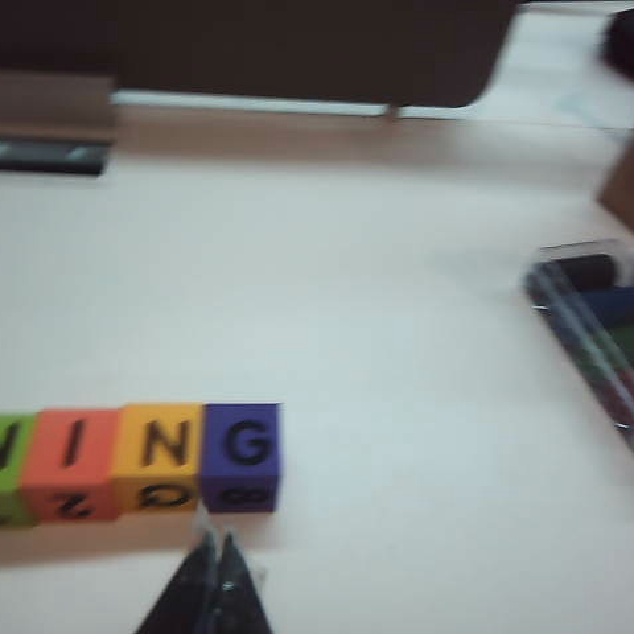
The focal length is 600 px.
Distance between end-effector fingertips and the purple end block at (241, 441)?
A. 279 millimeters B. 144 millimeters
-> A.
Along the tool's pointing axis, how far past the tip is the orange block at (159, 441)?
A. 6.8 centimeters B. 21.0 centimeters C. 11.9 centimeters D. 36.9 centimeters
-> B.
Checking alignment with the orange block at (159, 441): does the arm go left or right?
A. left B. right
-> A.
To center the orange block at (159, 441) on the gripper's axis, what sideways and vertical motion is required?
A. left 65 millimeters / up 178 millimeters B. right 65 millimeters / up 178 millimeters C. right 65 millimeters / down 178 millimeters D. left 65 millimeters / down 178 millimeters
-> D.
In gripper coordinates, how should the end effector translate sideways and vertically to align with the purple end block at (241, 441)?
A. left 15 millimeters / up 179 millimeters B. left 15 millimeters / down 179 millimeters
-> B.
